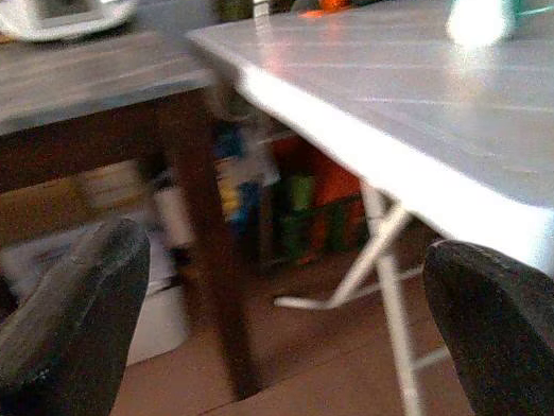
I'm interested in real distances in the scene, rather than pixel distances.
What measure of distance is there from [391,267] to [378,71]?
38.8cm

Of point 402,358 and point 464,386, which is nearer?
point 464,386

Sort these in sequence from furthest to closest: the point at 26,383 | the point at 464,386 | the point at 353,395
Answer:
the point at 353,395
the point at 464,386
the point at 26,383

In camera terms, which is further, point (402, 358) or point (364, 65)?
point (402, 358)

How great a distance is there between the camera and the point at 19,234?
0.996 m

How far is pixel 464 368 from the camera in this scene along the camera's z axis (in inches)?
3.44

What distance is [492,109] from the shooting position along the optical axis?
345 millimetres

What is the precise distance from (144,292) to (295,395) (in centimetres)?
91.8

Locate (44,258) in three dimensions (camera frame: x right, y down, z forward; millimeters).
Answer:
(-548, 118, 977)

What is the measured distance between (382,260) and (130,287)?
2.307 ft

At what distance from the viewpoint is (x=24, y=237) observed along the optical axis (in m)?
1.006

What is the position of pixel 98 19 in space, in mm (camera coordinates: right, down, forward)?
(-329, -346, 779)

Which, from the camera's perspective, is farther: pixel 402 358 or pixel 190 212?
pixel 402 358

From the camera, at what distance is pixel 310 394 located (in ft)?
3.030

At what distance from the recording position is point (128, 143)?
1.774 ft

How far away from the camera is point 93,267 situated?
0.238 ft

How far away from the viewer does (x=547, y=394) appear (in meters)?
0.064

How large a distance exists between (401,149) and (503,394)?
0.242m

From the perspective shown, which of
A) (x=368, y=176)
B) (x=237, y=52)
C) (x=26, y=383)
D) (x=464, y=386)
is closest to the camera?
(x=26, y=383)

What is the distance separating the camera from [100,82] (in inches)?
21.13

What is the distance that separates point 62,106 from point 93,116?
35 millimetres

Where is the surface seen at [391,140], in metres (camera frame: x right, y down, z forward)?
(0.082, -0.048, 0.313)

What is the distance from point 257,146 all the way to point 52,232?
0.544m
